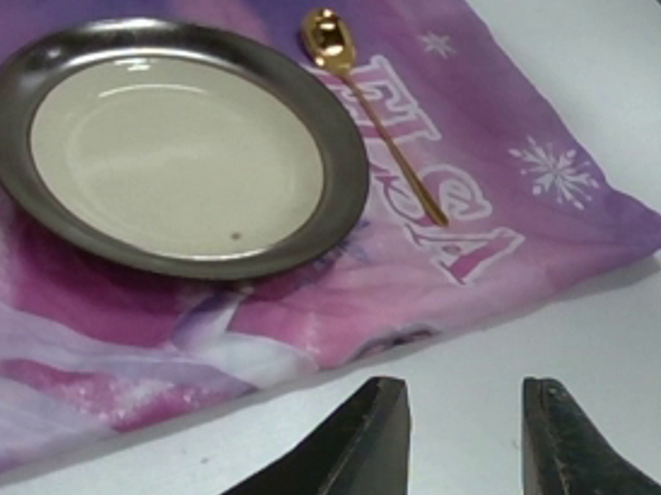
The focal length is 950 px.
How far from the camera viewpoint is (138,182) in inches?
22.84

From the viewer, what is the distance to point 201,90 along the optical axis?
646 mm

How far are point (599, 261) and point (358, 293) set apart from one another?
0.589 feet

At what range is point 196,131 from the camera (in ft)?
2.038

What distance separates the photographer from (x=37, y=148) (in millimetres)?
571

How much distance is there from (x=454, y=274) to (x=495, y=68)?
253 mm

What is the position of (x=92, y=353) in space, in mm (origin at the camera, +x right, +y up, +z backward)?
(-115, -53, -492)

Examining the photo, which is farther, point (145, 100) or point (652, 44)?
point (652, 44)

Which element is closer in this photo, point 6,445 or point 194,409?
point 6,445

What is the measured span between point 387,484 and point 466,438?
40.9 centimetres

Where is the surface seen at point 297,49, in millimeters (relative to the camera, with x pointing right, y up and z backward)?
(-21, 145, -717)

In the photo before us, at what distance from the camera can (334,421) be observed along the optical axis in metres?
0.122

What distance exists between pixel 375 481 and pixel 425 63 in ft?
2.163

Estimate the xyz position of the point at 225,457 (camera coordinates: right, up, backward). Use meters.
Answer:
(-0.051, -0.106, -0.486)

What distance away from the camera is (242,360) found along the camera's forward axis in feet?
1.649

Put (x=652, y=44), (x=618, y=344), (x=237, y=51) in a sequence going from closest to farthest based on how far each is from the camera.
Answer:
(x=618, y=344)
(x=237, y=51)
(x=652, y=44)

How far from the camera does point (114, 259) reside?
0.514 m

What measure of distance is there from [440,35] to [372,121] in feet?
0.479

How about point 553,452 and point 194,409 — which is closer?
point 553,452

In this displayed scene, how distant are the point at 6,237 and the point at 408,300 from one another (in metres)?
0.220

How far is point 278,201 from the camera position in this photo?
0.600 m

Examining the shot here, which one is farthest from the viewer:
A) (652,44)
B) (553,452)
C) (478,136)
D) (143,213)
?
(652,44)

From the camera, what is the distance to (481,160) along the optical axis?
0.682m
